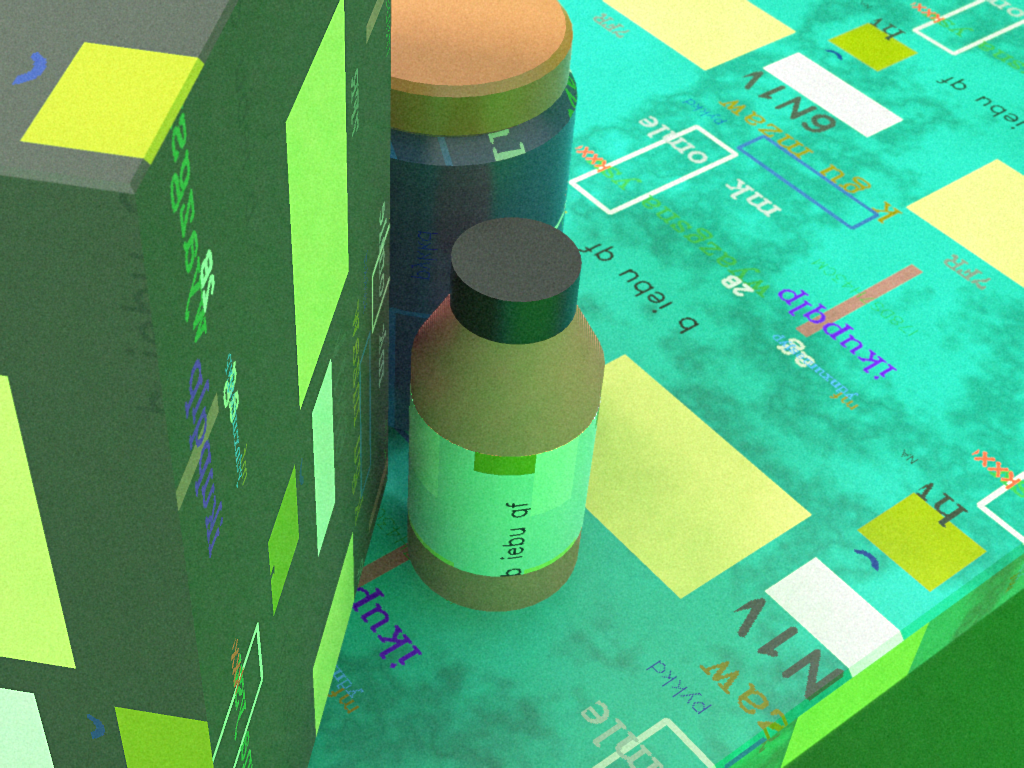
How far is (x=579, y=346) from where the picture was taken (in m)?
0.361

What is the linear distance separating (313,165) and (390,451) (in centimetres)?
18.1

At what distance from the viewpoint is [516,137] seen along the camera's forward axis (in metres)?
0.381

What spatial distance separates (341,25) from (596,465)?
0.644 feet

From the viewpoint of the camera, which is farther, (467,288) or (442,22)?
(442,22)

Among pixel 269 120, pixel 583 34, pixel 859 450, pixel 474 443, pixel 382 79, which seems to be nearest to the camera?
pixel 269 120

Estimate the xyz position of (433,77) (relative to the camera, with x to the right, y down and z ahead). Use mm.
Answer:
(-19, -73, 368)

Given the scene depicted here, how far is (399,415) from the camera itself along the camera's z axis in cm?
43.9

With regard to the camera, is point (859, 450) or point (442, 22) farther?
point (859, 450)

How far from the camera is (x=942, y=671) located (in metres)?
0.883

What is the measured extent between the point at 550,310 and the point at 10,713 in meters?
0.146

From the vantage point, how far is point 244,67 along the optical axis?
8.58 inches

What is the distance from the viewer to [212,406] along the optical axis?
0.228m

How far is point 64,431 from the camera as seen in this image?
0.686 feet

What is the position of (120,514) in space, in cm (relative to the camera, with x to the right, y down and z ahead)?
(-5.6, 1.9, 22.0)

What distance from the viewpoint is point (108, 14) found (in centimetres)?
20.4

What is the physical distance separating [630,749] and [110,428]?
0.208m
